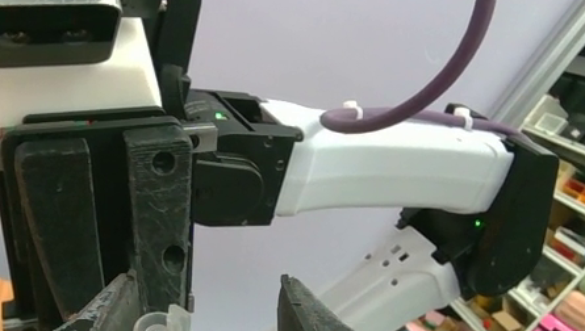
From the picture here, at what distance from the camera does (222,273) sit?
752 mm

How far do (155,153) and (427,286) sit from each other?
30.5 cm

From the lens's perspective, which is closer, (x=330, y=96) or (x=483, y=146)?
(x=483, y=146)

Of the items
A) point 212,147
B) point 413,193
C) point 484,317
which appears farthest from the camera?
point 484,317

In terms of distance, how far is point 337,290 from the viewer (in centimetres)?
45.4

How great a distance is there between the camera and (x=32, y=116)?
0.179m

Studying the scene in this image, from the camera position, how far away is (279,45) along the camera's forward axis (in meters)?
0.679

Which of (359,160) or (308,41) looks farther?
(308,41)

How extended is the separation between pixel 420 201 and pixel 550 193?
96 mm

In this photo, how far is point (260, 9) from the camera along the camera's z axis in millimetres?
662

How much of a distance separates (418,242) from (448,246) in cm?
2.3

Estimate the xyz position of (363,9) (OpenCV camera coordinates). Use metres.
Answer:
(0.078, -0.178, 0.692)

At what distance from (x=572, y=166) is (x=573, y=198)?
1.181 feet

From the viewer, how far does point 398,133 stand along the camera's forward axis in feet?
1.223

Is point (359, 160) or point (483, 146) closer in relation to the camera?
point (359, 160)

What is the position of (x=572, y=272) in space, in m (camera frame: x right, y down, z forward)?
(1.917, 0.753, 4.145)

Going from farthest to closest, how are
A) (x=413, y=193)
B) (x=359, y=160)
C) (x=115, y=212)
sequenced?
(x=413, y=193)
(x=359, y=160)
(x=115, y=212)

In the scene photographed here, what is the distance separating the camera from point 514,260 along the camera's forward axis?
1.422ft

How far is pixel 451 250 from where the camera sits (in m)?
0.431

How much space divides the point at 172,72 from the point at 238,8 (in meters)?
0.407

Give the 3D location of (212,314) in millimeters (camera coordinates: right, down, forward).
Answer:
(-112, 208, 770)

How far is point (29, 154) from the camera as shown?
0.163 meters

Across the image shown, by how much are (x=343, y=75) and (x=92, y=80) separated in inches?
21.38
